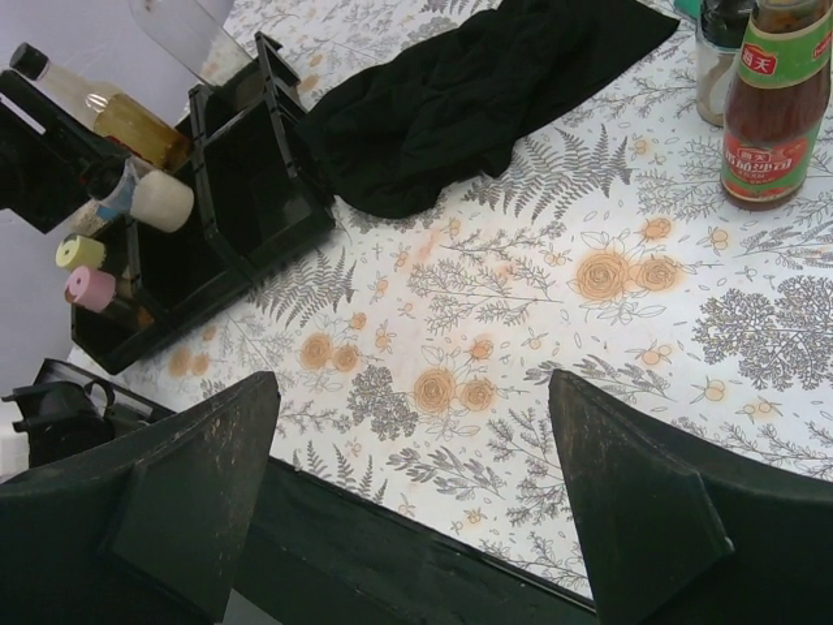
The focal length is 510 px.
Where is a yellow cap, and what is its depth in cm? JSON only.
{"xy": [80, 250], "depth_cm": 61.5}
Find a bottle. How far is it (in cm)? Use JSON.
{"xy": [778, 94], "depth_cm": 27.6}
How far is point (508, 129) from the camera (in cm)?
46.8
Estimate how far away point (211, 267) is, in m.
0.651
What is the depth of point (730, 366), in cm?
35.1
